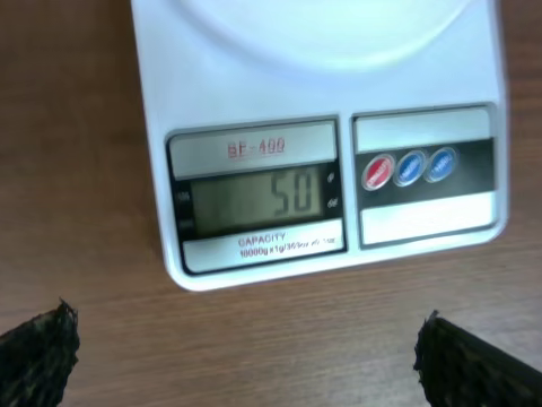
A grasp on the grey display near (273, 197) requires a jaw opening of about 2.1 centimetres.
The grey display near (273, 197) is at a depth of 14.6 centimetres.
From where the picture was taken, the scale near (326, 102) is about 14.5 centimetres away.
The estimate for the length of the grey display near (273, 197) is 5.0 centimetres.
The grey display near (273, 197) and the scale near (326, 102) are 4.3 centimetres apart.
